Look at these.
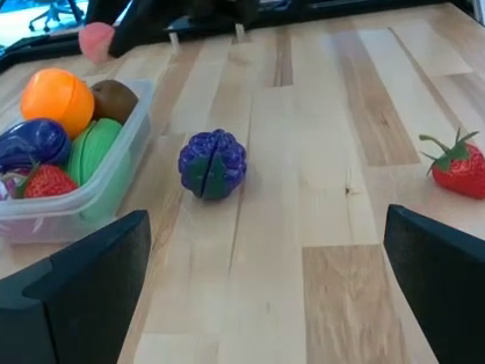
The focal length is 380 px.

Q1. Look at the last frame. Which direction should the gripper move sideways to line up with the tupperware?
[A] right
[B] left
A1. [B]

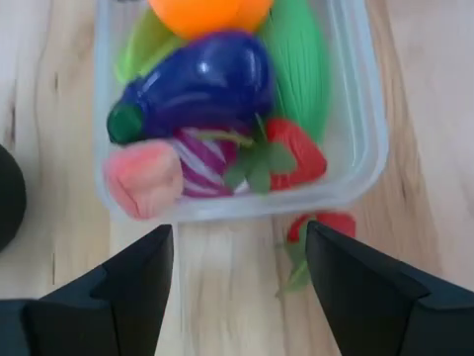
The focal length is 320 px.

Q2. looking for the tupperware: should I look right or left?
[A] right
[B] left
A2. [A]

